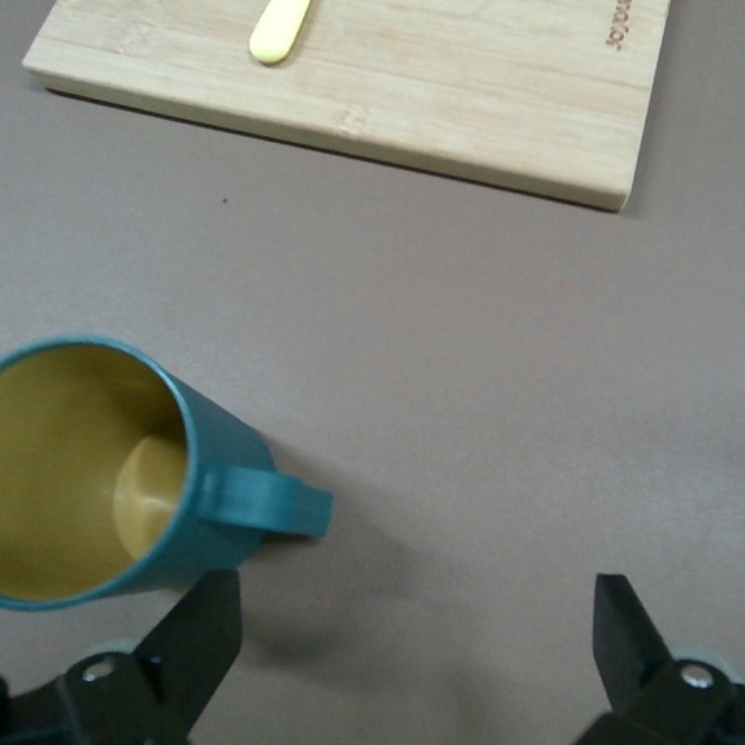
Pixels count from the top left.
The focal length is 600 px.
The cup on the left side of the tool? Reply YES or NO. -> YES.
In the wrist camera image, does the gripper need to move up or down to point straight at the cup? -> I'd say up.
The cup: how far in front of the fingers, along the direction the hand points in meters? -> Approx. 0.090 m.
